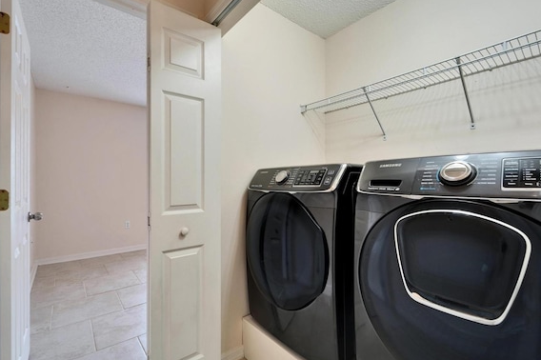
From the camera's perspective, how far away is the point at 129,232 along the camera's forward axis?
4.22m

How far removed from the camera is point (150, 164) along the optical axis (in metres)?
1.19

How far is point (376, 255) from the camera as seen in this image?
0.88 m

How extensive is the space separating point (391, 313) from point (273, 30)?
5.96ft

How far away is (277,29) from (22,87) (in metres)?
1.59

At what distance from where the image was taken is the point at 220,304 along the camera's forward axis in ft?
4.75

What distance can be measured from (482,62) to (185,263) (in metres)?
1.84

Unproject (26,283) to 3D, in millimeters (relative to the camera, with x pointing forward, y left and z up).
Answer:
(1497, 1465, -620)

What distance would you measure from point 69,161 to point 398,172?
447 centimetres

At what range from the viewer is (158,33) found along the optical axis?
1229mm

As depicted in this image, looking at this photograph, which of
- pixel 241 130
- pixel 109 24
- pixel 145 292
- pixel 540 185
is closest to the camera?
pixel 540 185

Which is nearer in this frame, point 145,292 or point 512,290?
point 512,290

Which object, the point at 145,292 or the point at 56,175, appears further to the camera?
the point at 56,175

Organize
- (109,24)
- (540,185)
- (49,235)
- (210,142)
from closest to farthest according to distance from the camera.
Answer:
(540,185) → (210,142) → (109,24) → (49,235)

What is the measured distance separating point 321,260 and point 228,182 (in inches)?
28.9

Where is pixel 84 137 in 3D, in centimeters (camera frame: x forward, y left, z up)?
(387, 285, 65)

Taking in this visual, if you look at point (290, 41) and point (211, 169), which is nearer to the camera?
point (211, 169)

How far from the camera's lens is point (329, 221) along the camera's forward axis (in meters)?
1.09

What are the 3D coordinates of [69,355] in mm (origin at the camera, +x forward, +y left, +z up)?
(1666, 1347, -1175)

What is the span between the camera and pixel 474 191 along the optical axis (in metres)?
0.69

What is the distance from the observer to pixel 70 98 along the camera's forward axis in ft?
12.3

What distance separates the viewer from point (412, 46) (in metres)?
1.61

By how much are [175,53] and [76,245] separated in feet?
12.5
